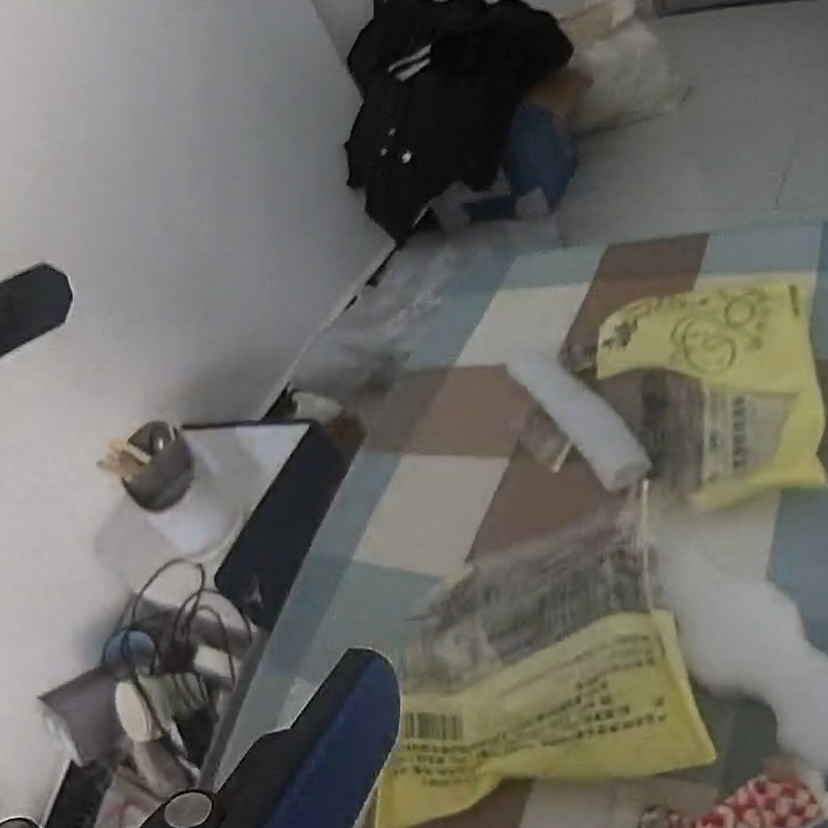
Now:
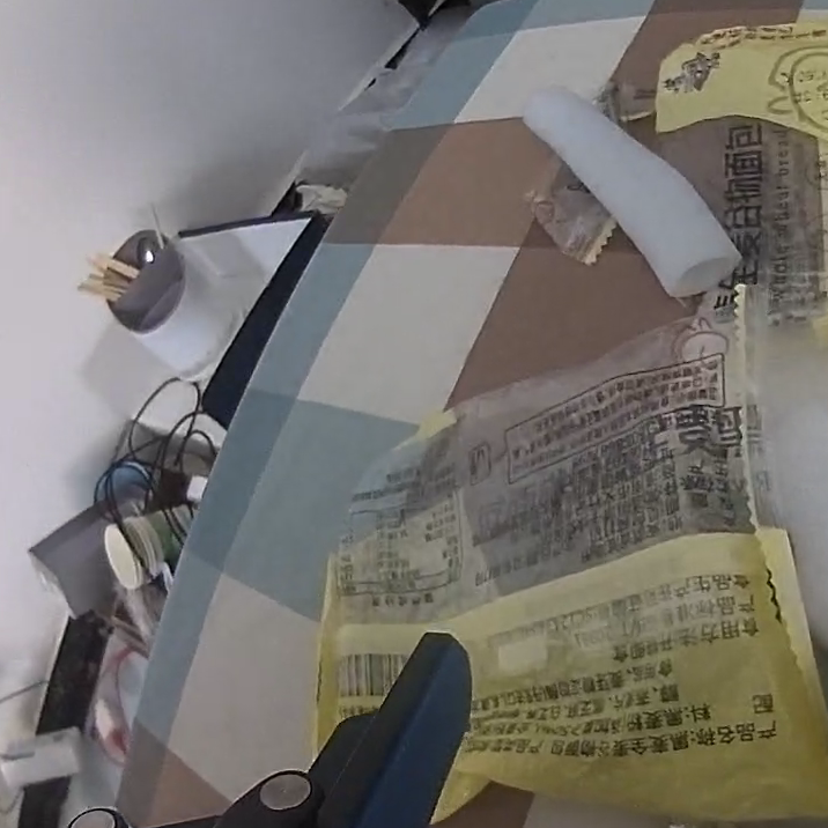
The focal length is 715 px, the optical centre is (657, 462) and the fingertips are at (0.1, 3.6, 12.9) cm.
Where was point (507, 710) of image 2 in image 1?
[514, 731]
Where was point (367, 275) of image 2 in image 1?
[398, 475]
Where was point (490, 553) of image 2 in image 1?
[499, 645]
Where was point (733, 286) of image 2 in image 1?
[643, 480]
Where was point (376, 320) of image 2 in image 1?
[408, 507]
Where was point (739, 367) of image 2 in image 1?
[643, 527]
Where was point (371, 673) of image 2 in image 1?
[420, 724]
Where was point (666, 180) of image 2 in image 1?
[604, 414]
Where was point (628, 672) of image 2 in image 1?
[583, 694]
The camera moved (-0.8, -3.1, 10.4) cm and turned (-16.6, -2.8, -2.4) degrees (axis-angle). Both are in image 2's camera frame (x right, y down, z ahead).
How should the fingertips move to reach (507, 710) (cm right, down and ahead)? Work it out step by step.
Same point in image 1: (514, 731)
Lens distortion: noticeable, but triangulation still works here
Corrected for the turn = (514, 731) rotated by (16.6, 2.8, 2.4) degrees = (552, 506)
Parallax in y = 506 − 710 = -204 px
Pixels from centre = 506 − 462 = 44 px
Depth = (focal length × move down − pixels from centre × move ahead) / parallax = (715 × (-3.1) − 44 × 10.4) / (-204) = (-2216.5 − 457.6) / (-204) = -2674.1 / (-204) = 13.1 cm
Right of the camera ≈ -2.9 cm
Down from the camera ≈ 4.8 cm
Offset = (right, down, depth) − fingertips = (-2.9, 4.8, 13.1) − (0.1, 3.6, 12.9) = (-3.0, 1.2, 0.2) cm
Between the fingers? maybe
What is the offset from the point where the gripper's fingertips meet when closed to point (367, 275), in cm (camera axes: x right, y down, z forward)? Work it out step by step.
Same point in image 1: (398, 475)
Lens distortion: too large to triangulate
Estimated depth ≈ 23.2 cm
Right of the camera ≈ -10.3 cm
Down from the camera ≈ -6.6 cm
Offset = (right, down, depth) − fingertips = (-10.3, -6.6, 23.2) − (0.1, 3.6, 12.9) = (-10.4, -10.2, 10.3) cm
Between the fingers? no
